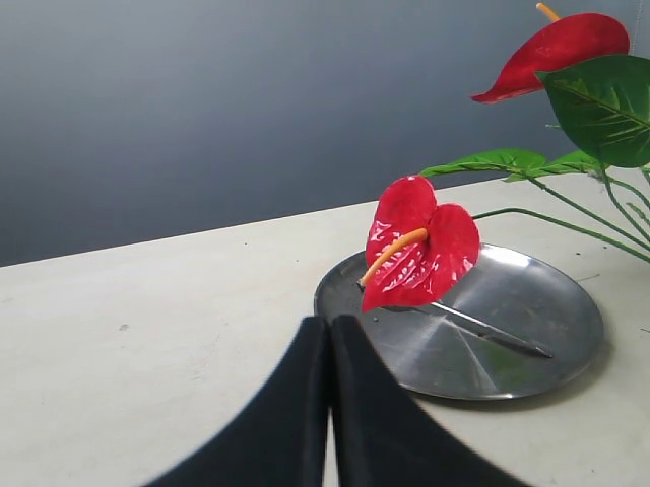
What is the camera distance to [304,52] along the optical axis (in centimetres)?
89.2

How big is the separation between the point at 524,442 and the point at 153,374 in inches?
11.55

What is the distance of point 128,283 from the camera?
57.0 centimetres

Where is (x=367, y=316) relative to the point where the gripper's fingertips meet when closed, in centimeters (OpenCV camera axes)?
(4.0, 5.9, 35.6)

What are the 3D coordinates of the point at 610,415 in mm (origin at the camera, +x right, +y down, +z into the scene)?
(204, 138, 358)

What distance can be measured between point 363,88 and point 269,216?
306mm

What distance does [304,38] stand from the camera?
883mm

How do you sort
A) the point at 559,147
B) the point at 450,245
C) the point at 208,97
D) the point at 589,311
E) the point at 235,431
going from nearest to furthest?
the point at 235,431 < the point at 450,245 < the point at 589,311 < the point at 208,97 < the point at 559,147

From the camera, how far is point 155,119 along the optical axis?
33.87 inches

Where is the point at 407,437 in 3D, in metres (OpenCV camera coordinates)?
(0.012, 0.030, 0.069)

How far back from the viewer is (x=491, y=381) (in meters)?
0.39

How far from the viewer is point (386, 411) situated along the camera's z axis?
77 millimetres

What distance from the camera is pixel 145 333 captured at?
0.48 metres

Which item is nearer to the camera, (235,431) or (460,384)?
(235,431)

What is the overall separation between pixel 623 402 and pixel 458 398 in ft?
0.40

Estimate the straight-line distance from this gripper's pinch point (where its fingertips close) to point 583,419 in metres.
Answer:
0.32

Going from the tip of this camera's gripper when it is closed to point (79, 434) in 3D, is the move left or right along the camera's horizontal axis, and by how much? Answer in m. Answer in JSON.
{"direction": "left", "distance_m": 0.181}

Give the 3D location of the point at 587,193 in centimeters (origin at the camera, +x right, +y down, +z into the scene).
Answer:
(40.3, -4.2, 76.9)

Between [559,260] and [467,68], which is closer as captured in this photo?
[559,260]

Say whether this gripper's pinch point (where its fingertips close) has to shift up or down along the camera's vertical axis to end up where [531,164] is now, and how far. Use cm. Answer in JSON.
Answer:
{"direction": "up", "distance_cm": 8.2}

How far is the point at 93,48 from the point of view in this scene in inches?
31.30

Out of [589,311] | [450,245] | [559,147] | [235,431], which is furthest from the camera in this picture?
[559,147]

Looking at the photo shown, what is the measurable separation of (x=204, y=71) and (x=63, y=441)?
0.64 metres

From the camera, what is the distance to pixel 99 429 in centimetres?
37.6

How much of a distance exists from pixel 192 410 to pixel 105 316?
18.4 cm

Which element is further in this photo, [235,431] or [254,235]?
[254,235]

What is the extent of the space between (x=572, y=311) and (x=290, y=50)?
0.64 metres
